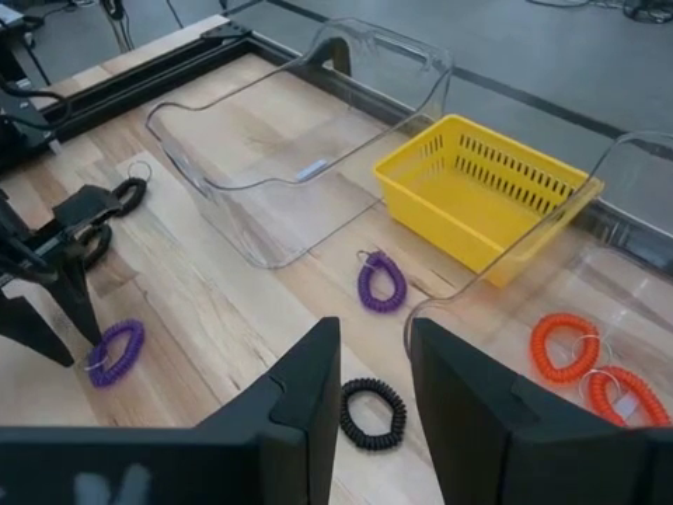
Question: Relative to the camera, is the spot at pixel column 599, row 139 farther off than the black keychain at column 372, row 413?
A. Yes
B. No
Answer: A

Question: Tell me how far into the scene the spot at pixel column 348, row 413 sits, measured from the camera.
A. 7 in
B. 12 in
C. 20 in
Answer: B

Question: Quick one: depth of the spot at pixel column 112, row 98?
A. 50 in
B. 24 in
Answer: B

Question: Find the distance between the black keychain at column 372, row 413 and the spot at pixel column 520, row 418.
A. 10 in
B. 5 in
C. 22 in
Answer: A

Question: Is the camera more than 10 in away from the spot at pixel column 119, row 232?
A. No
B. Yes
Answer: B

Question: Camera-to-spot at pixel column 387, row 277 range?
A. 15 in
B. 33 in
Answer: A

